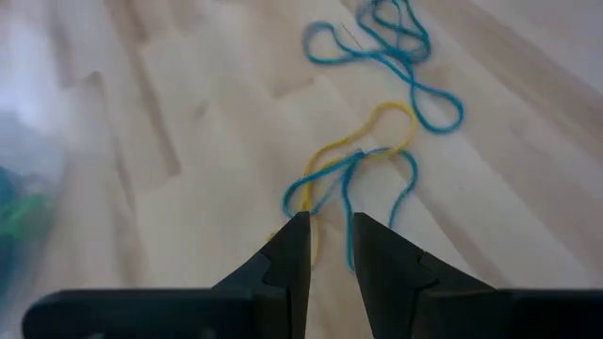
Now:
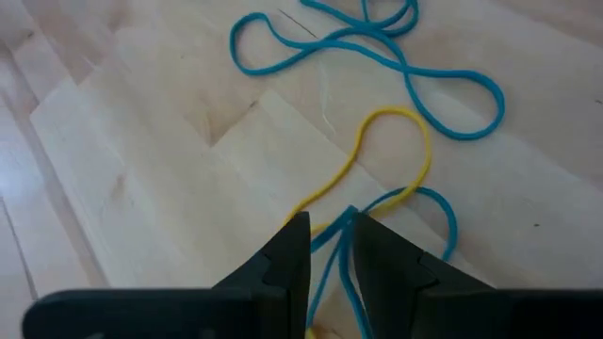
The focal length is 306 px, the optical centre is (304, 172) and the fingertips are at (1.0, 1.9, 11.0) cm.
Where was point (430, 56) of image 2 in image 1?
[429, 78]
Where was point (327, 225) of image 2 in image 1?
[338, 160]
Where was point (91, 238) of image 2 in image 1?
[174, 140]
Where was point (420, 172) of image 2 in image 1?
[403, 142]
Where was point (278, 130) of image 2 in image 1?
[322, 100]
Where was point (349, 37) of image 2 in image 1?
[383, 55]
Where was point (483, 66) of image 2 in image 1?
[458, 92]
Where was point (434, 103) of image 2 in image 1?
[423, 105]
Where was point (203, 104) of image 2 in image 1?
[275, 73]
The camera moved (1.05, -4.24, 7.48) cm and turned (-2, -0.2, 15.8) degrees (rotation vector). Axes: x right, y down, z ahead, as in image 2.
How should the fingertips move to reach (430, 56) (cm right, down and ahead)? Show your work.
In image 1: (429, 78)
Lens distortion: small
Without the rotation = (429, 78) rotated by (2, 0.2, -15.8) degrees = (400, 35)
Parallax in x = 400 - 430 = -30 px
Pixels from centre = 400 - 304 = 96 px
Depth = (focal length · move right - pixels from centre · move ahead) / parallax = (306 · 1.05 - 96 · 7.48) / (-30) = (321.3 - 718.08) / (-30) = -396.78 / (-30) = 13.2 cm
Right of the camera = (x - centre x) · depth / focal length = (430 - 304) · 13.2 / 306 = 5.4 cm
Down from the camera = (y - centre y) · depth / focal length = (56 - 172) · 13.2 / 306 = -5.0 cm
Offset = (right, down, depth) - fingertips = (5.4, -5.0, 13.2) - (1.0, 1.9, 11.0) = (4.4, -6.9, 2.2) cm
If I closed now, would that point be between the fingertips? no
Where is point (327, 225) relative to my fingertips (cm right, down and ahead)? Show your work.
In image 1: (338, 160)
Lens distortion: small
Without the rotation = (338, 160) rotated by (2, 0.2, -15.8) degrees = (333, 140)
Parallax in y = 140 - 225 = -85 px
Pixels from centre = 140 - 172 = -32 px
Depth = (focal length · move down - pixels from centre · move ahead) / parallax = (306 · (-4.24) - (-32) · 7.48) / (-85) = (-1297.44 - (-239.36)) / (-85) = -1058.08 / (-85) = 12.4 cm
Right of the camera = (x - centre x) · depth / focal length = (327 - 304) · 12.4 / 306 = 0.9 cm
Down from the camera = (y - centre y) · depth / focal length = (225 - 172) · 12.4 / 306 = 2.1 cm
Offset = (right, down, depth) - fingertips = (0.9, 2.1, 12.4) - (1.0, 1.9, 11.0) = (-0.1, 0.2, 1.4) cm
If I closed now, would that point be between the fingertips? maybe
